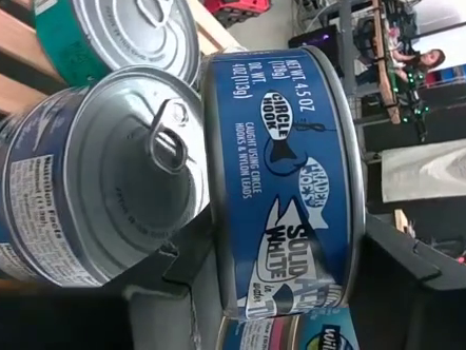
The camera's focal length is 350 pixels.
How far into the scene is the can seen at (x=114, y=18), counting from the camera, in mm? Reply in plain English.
From the viewpoint of this photo, the can seen at (x=114, y=18) is 162 millimeters away.

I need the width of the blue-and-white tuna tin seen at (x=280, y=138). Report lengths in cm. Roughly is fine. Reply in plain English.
The width of the blue-and-white tuna tin seen at (x=280, y=138) is 4 centimeters.

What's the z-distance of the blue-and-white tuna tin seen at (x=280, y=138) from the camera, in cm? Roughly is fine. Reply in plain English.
The range from the camera to the blue-and-white tuna tin seen at (x=280, y=138) is 8 centimeters.

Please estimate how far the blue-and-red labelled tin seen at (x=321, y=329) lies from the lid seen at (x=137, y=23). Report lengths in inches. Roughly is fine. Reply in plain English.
The lid seen at (x=137, y=23) lies at a distance from the blue-and-red labelled tin seen at (x=321, y=329) of about 7 inches.

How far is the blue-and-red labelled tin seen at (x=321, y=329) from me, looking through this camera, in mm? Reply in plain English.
Seen from the camera, the blue-and-red labelled tin seen at (x=321, y=329) lies at a depth of 157 millimeters.

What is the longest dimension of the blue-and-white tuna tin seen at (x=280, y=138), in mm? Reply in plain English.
Judging from the image, the blue-and-white tuna tin seen at (x=280, y=138) is about 69 millimeters long.

